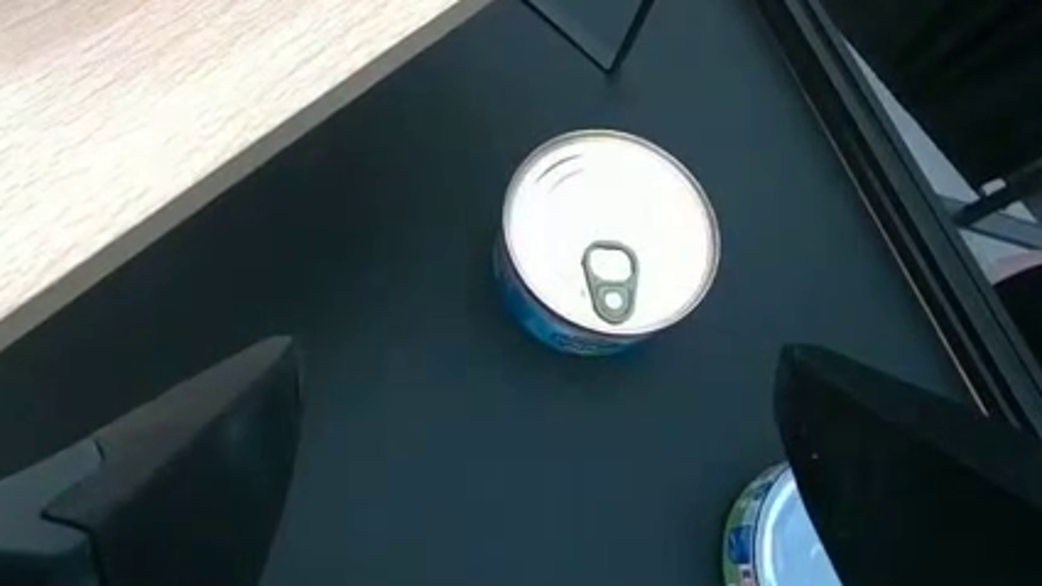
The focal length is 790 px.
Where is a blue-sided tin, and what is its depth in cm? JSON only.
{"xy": [609, 248], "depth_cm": 30.3}
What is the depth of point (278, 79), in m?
0.190
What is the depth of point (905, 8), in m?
1.359
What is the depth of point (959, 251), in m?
0.357
